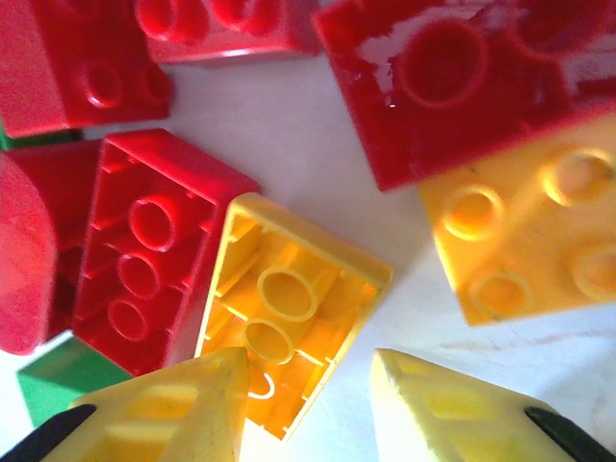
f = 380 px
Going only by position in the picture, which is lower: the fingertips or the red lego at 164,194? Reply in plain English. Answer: The fingertips are lower in the picture.
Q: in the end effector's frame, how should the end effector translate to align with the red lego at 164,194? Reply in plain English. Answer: 3.4 centimeters to the left and 4.1 centimeters up to line up with the red lego at 164,194.
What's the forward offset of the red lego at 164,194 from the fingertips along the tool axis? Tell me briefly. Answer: Close to 1.2 centimeters.
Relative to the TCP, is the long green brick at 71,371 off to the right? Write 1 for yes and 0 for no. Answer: 0
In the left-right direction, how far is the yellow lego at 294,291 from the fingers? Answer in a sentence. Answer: My estimate is 0.4 centimeters to the left.
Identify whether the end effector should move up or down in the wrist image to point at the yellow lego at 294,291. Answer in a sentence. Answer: Move up in the image.
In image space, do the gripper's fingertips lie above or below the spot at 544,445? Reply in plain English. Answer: In the picture, the gripper's fingertips are above the spot at 544,445.
